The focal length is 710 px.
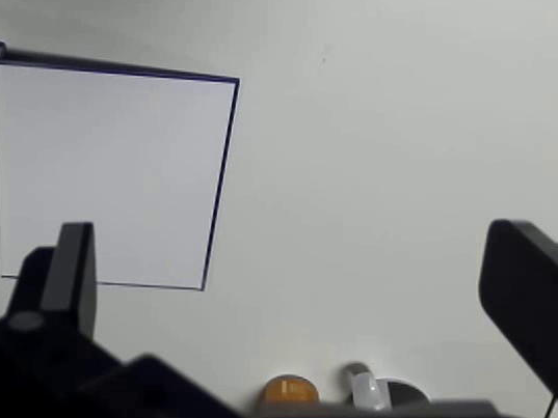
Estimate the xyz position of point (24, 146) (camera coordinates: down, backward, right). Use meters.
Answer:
(-0.056, -0.613, -0.229)

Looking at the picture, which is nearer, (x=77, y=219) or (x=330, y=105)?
(x=330, y=105)

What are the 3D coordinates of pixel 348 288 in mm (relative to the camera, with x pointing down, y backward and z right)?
(76, -711, 63)

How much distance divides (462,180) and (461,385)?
24.9cm

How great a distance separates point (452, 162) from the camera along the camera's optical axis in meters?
0.63

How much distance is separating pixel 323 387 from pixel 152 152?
0.33 metres

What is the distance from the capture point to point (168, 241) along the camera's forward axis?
2.208 feet

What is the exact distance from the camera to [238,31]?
0.56 metres

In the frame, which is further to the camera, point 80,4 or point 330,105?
point 330,105

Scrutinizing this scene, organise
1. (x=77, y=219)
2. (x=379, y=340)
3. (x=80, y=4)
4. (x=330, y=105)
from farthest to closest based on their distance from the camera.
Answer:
(x=379, y=340)
(x=77, y=219)
(x=330, y=105)
(x=80, y=4)

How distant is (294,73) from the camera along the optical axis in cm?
58.1

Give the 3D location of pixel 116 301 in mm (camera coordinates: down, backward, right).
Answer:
(96, -724, -167)

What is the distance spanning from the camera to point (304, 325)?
739 millimetres

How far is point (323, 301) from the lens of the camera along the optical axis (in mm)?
720

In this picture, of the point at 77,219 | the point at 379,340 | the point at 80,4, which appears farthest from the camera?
the point at 379,340

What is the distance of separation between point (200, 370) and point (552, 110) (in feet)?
1.41

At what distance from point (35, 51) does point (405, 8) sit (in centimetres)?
29.7

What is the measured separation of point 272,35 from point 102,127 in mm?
167

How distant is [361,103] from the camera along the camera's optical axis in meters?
0.60

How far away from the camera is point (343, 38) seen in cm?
56.5

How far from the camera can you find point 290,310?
0.73 metres

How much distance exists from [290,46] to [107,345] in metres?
0.39

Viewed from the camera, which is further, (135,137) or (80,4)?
(135,137)
